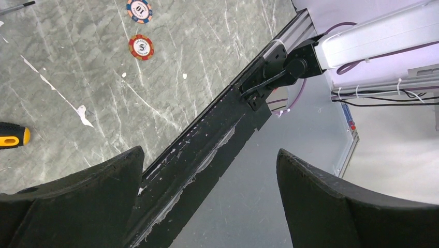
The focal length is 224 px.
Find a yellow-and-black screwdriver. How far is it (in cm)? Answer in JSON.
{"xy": [13, 135], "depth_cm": 23.9}
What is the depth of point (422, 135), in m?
0.885
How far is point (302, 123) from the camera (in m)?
0.646
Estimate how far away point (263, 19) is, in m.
0.544
